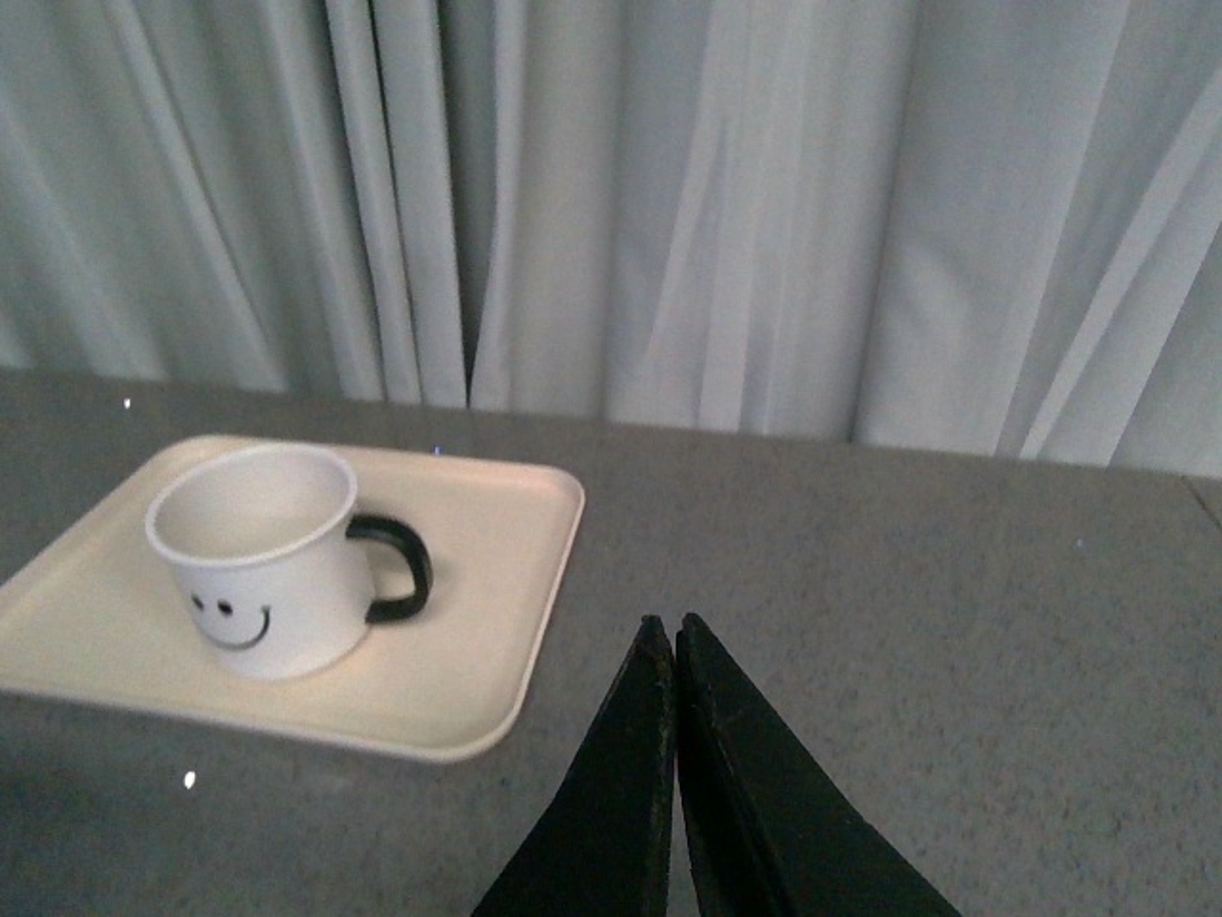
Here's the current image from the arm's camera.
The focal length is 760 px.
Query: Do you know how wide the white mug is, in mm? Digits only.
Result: 83
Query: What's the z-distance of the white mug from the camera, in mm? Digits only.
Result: 389
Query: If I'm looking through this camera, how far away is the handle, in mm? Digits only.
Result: 352
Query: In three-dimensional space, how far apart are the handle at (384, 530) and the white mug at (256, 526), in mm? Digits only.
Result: 86
